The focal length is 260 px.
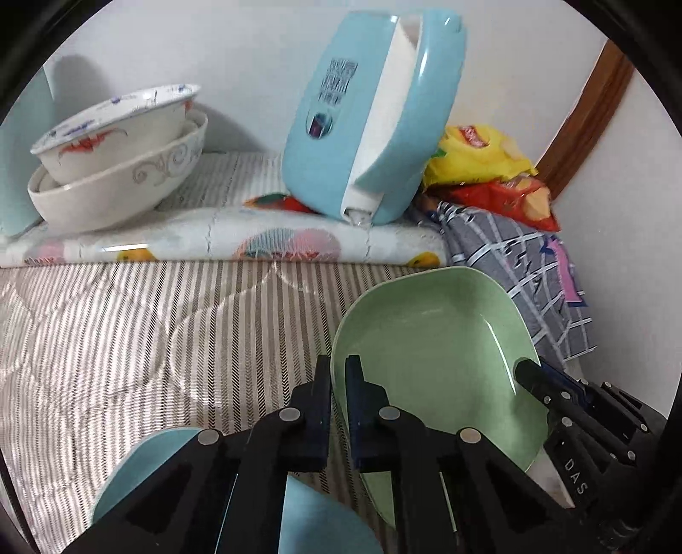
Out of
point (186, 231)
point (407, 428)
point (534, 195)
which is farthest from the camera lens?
point (534, 195)

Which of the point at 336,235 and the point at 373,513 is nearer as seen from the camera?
the point at 373,513

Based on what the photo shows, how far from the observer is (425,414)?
0.459ft

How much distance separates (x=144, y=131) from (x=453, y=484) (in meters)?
0.255

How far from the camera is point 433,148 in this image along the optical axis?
0.131 m

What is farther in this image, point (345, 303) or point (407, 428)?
point (345, 303)

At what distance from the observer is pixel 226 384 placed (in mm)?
147

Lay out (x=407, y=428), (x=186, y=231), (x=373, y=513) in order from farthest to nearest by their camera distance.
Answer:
(x=186, y=231)
(x=373, y=513)
(x=407, y=428)

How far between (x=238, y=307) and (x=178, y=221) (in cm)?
8.9

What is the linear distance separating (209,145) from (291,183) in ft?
0.528

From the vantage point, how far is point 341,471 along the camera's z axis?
5.29 inches

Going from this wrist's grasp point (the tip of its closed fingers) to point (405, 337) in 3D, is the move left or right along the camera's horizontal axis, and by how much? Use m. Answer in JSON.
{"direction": "right", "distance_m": 0.042}

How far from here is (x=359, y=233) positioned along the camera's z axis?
207 millimetres

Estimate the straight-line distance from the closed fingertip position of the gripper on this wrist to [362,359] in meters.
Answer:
0.020

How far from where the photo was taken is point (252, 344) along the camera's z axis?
16.5 centimetres

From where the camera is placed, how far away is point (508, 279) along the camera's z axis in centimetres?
18.1

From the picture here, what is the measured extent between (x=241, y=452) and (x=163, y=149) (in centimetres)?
18.9

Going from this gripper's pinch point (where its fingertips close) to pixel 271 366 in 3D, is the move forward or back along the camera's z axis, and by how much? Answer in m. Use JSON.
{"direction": "forward", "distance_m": 0.031}

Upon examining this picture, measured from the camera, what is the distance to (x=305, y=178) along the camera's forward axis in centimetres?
21.7

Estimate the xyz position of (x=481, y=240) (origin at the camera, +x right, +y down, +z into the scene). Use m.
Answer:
(0.123, -0.047, 0.195)

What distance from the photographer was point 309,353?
17.4 centimetres

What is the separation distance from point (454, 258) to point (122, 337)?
274 mm

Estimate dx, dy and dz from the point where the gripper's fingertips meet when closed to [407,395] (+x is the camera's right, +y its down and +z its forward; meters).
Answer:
(0.042, 0.024, 0.012)

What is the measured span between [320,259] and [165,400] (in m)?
0.153

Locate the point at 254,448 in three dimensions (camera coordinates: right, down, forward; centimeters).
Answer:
(-2.3, 4.2, 6.1)

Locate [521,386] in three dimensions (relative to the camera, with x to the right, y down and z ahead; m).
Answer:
(0.130, 0.064, 0.143)

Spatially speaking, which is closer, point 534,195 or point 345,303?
point 345,303
